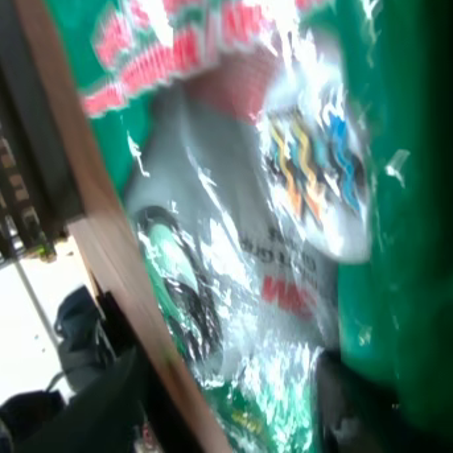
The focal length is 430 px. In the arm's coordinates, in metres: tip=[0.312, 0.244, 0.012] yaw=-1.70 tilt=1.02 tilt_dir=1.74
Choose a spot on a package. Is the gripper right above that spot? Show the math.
Package: pixel (266, 85)
Going straight down, the gripper lands at: (288, 335)
Gap right in the picture ≈ -0.014 m
Gap up in the picture ≈ 0.057 m
Picture right, in the arm's axes = (cos(yaw), sin(yaw)) = (cos(-1.70), sin(-1.70)) = (-0.129, -0.992)
Picture up, in the arm's axes = (-sin(yaw), cos(yaw)) = (0.992, -0.129)
Move = gap right × picture right + gap up × picture up = -0.014 × (-0.129, -0.992) + 0.057 × (0.992, -0.129) = (0.058, 0.007) m
Target = tip + move = (0.312, 0.244) + (0.058, 0.007) = (0.370, 0.251) m
Length of the move = √(0.058² + 0.007²) = 0.058 m
Lined up (within 0.02 m)? 0.058 ≥ 0.02, so no
